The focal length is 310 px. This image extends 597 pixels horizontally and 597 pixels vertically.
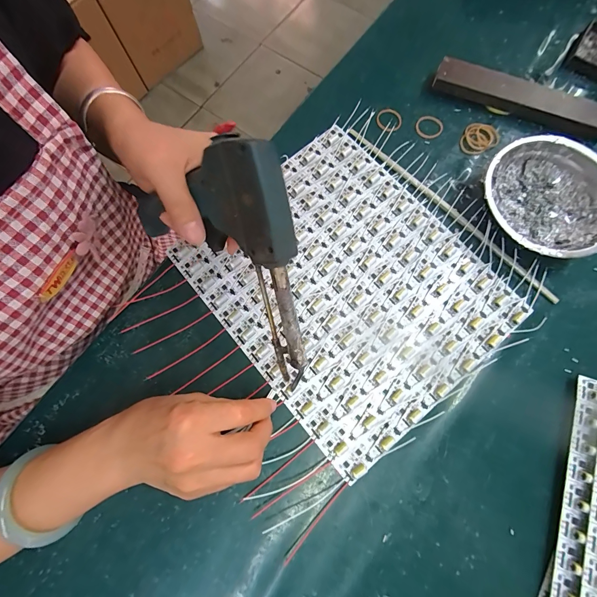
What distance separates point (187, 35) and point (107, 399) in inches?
56.06

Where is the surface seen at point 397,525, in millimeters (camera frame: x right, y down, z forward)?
(84, 194, 263)

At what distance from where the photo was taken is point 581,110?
33.8 centimetres

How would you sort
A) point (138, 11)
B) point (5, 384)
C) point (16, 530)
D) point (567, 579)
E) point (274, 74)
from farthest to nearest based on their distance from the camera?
point (274, 74), point (138, 11), point (5, 384), point (567, 579), point (16, 530)

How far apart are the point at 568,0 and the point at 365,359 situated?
0.548 meters

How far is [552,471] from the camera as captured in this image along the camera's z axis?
263 millimetres

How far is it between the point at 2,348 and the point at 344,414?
0.265 meters

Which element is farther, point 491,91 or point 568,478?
point 491,91

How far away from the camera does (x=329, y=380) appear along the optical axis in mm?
291

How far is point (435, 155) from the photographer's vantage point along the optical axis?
348 millimetres

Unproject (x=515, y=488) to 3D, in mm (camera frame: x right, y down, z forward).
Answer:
(185, 162, 263)

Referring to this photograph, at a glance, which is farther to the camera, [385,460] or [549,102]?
[549,102]

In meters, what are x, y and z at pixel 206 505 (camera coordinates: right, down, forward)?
(-0.081, 0.182, 0.269)

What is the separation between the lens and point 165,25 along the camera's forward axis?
1115 millimetres

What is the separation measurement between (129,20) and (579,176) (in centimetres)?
149.0

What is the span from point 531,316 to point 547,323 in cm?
1.4

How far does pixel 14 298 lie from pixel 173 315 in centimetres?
12.4

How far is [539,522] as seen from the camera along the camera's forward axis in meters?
0.256

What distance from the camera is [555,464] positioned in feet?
0.864

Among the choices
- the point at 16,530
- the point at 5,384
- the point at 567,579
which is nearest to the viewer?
the point at 16,530

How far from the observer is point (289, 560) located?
0.259 metres

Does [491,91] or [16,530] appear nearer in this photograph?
[16,530]

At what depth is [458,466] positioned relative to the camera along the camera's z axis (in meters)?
0.272
